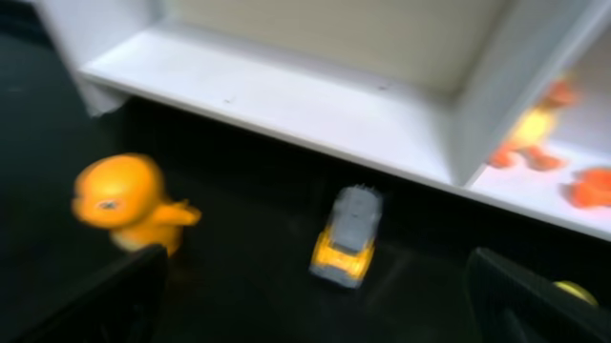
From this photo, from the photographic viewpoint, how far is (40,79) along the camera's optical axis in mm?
563

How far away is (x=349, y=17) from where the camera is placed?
45.0 cm

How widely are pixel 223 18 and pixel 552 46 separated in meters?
0.458

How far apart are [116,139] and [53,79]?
224 mm

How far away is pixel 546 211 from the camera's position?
349 mm

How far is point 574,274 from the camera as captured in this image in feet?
1.316

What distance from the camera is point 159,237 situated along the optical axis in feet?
1.072

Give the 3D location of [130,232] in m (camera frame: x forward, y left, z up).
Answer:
(0.298, 0.163, -0.058)

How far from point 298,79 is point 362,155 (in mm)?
170

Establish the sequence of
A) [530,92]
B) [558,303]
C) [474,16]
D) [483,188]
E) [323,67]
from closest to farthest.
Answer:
[558,303] → [530,92] → [483,188] → [474,16] → [323,67]

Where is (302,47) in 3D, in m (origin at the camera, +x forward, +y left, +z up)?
(0.507, -0.006, 0.206)

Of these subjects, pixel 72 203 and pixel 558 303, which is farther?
pixel 72 203

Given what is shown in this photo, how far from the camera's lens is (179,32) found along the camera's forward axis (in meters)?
0.527

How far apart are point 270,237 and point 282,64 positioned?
273 millimetres

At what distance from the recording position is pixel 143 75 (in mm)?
438

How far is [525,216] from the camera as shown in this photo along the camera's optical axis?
1.501 ft

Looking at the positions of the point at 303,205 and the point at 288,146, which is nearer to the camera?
the point at 303,205

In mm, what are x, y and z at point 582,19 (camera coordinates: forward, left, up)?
(225, -208, 112)

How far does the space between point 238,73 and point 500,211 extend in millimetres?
445

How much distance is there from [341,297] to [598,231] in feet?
0.957

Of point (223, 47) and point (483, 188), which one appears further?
point (223, 47)

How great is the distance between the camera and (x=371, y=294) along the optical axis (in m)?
0.358

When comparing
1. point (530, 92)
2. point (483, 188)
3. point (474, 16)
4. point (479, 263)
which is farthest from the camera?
point (474, 16)
